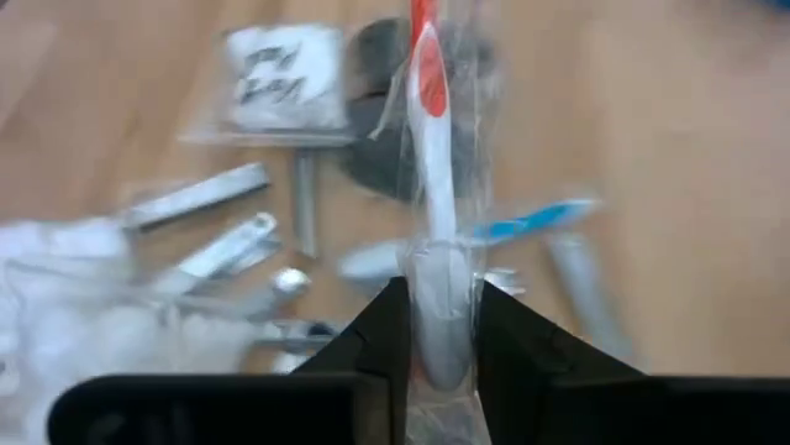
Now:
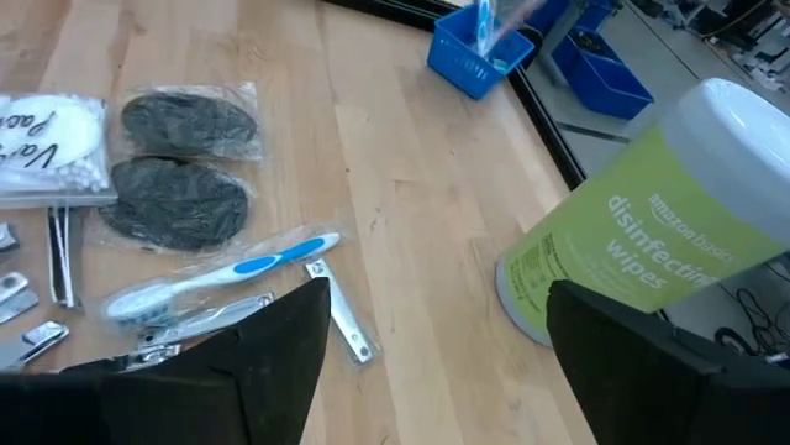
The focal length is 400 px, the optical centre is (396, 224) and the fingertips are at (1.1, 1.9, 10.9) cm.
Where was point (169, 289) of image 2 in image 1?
[397, 252]
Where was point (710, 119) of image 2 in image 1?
out of view
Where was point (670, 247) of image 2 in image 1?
out of view
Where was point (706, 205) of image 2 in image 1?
out of view
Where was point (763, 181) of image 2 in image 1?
out of view
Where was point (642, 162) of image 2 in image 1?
out of view
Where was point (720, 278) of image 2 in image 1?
out of view
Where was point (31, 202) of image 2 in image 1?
[278, 140]
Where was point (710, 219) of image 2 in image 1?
out of view
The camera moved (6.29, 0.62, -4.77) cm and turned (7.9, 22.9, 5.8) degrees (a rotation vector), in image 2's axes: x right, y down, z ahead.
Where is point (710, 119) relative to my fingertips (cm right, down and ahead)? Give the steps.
Match in image 1: out of view, so can't triangulate
Depth by eye ≈ 21.0 cm
Right of the camera ≈ 16.7 cm
Down from the camera ≈ -5.6 cm
From the fingertips = (right, down, depth) − fingertips = (16.7, -5.6, 21.0) − (1.1, 1.9, 10.9) = (15.6, -7.5, 10.1) cm
Between the fingers? no
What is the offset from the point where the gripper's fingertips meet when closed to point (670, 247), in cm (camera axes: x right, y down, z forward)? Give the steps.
Match in image 1: out of view, so can't triangulate
Depth by eye ≈ 23.5 cm
Right of the camera ≈ 16.3 cm
Down from the camera ≈ 1.4 cm
From the fingertips = (right, down, depth) − fingertips = (16.3, 1.4, 23.5) − (1.1, 1.9, 10.9) = (15.2, -0.5, 12.6) cm
Between the fingers? no
